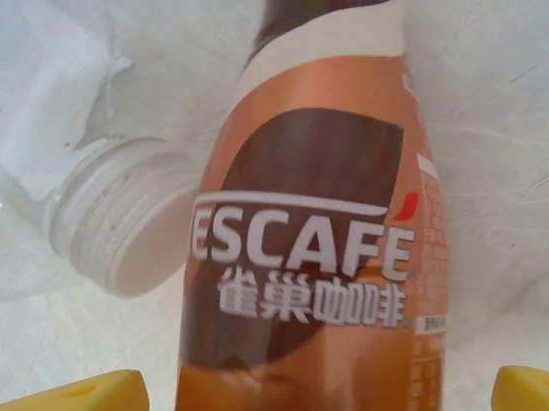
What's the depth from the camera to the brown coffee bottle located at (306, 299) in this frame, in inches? 2.6
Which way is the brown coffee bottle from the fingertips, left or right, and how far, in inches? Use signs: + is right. -0.1
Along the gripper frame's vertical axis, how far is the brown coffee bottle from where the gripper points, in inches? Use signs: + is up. +1.4
